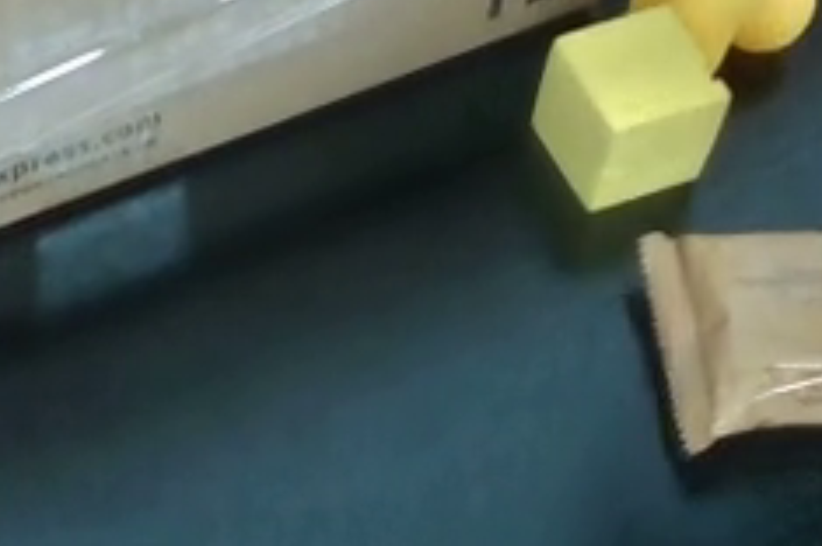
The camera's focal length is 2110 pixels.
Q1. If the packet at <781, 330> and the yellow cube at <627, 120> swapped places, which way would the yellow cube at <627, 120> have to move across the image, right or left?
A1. Right.

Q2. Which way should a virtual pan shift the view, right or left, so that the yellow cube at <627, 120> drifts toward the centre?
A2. Right.

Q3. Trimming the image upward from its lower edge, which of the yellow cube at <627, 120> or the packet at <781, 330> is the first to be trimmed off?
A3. The packet.

